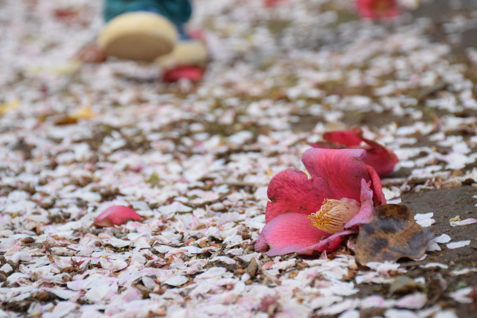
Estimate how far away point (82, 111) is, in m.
1.422
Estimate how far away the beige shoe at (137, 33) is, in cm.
159.1
